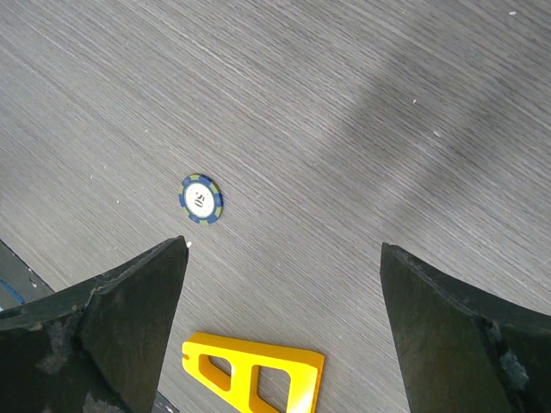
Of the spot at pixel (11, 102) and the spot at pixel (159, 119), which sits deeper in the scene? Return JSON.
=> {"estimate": "spot at pixel (11, 102)"}
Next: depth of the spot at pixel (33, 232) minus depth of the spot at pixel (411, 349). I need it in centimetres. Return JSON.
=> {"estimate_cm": 30.1}
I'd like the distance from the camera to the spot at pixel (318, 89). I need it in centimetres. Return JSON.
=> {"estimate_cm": 22.4}
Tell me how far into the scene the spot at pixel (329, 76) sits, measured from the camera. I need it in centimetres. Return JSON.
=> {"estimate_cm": 21.9}
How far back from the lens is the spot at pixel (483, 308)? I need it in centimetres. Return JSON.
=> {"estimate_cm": 8.1}
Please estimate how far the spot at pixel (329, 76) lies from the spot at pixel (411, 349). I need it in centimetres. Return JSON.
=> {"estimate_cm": 16.2}
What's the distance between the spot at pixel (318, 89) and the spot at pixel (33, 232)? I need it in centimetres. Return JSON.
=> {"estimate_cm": 36.0}
